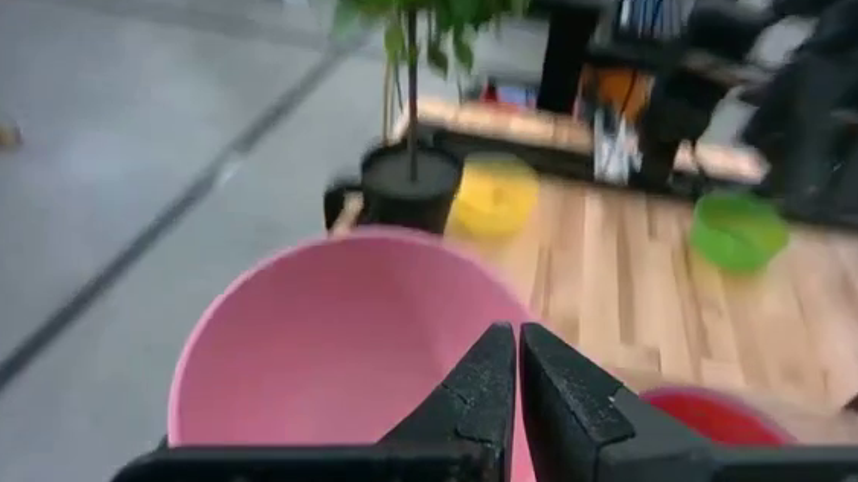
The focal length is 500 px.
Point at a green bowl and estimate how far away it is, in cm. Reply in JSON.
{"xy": [739, 231], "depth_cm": 66.3}
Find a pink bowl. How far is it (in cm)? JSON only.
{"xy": [340, 328], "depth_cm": 25.7}
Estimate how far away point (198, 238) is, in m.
1.784
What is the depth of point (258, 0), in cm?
340.2
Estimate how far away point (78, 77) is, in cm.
251.6
